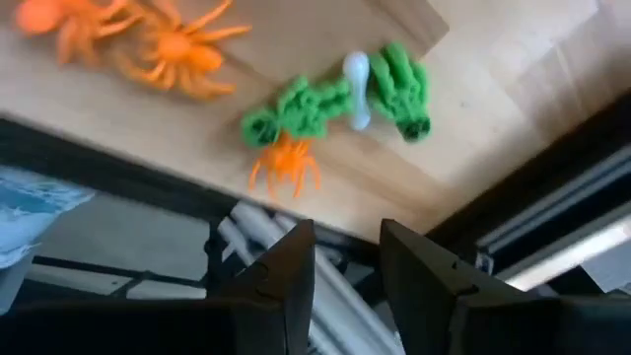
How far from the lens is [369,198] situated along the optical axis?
147 millimetres

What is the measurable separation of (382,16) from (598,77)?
93 millimetres

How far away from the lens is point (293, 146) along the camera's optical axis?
11.2 cm

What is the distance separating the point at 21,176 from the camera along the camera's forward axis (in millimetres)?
102

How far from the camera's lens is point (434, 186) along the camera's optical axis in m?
0.150

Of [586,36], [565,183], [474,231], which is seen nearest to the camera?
[586,36]

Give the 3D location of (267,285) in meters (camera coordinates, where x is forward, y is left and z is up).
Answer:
(0.062, 0.011, -0.021)

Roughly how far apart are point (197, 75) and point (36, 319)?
7.1 centimetres

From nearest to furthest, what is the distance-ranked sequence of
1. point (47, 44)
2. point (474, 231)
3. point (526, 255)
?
point (47, 44) → point (474, 231) → point (526, 255)

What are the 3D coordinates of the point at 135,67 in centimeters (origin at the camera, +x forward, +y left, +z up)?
(8.6, 5.1, 3.0)

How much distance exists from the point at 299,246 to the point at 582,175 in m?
0.130

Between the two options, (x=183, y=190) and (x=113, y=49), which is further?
(x=183, y=190)

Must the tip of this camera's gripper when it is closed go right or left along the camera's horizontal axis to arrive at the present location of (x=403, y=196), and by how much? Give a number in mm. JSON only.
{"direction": "right", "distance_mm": 28}

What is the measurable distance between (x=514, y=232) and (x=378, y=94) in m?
0.111

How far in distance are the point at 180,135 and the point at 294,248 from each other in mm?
56

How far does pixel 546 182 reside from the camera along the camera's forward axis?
0.144 metres

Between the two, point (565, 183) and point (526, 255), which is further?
point (526, 255)

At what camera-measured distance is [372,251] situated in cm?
17.8

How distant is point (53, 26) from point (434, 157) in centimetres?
12.9

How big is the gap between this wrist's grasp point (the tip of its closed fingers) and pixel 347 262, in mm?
70

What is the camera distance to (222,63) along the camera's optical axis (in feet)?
0.295

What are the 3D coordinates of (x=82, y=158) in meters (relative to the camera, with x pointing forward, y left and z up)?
(0.103, 0.078, 0.006)

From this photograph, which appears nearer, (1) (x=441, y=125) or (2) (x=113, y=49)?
(2) (x=113, y=49)

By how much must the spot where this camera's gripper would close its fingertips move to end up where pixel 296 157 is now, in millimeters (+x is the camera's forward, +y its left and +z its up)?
(6, 20, 26)

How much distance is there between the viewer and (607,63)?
115mm

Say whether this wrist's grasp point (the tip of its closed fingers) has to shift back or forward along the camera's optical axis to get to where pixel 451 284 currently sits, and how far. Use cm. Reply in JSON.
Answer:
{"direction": "back", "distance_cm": 4.7}

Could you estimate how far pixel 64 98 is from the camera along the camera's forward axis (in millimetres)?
89
